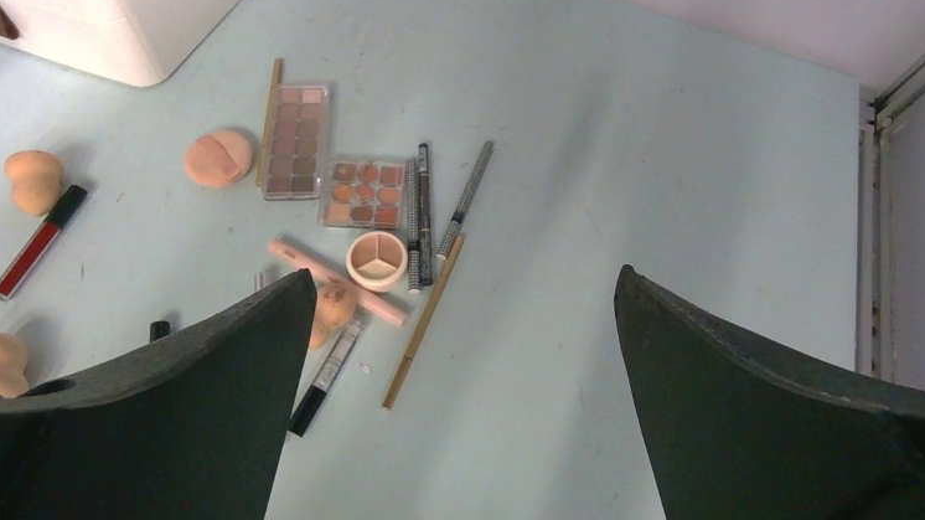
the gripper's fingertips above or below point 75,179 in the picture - below
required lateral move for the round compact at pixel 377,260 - left
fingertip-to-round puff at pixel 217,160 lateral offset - left: 22cm
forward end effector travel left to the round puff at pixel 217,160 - 26cm
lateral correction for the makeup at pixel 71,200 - left
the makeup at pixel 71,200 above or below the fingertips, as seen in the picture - above
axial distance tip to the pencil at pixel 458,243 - 19cm
